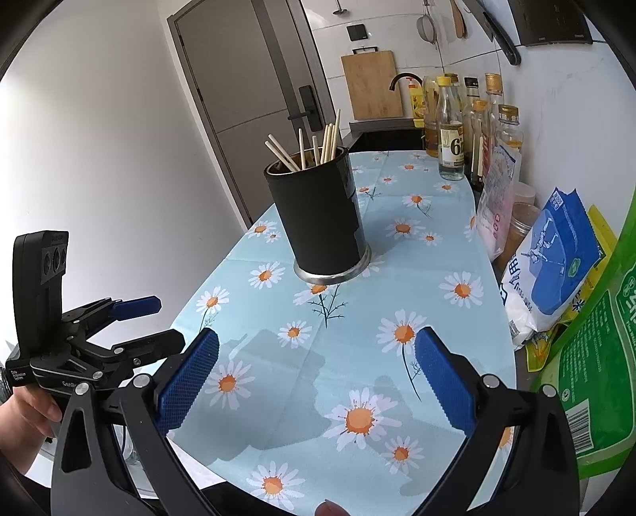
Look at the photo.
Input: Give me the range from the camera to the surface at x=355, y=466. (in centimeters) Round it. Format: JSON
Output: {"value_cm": 15}
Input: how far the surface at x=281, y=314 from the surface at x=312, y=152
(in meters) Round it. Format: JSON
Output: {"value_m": 0.23}
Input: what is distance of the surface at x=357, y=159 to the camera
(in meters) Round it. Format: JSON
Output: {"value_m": 0.72}
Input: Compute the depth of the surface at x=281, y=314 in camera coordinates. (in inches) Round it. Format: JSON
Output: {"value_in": 12}
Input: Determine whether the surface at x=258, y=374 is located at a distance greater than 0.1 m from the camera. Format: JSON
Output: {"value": true}
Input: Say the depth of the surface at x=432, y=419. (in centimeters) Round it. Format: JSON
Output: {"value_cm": 17}
